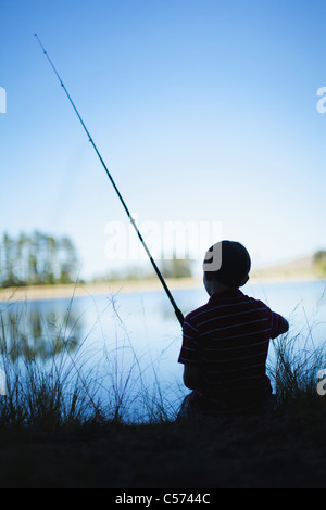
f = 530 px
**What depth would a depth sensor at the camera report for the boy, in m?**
~1.86 m

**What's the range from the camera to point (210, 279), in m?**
~1.92 m

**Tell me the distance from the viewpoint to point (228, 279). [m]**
~1.89 m

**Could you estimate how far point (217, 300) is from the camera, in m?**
~1.87 m

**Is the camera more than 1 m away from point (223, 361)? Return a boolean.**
true

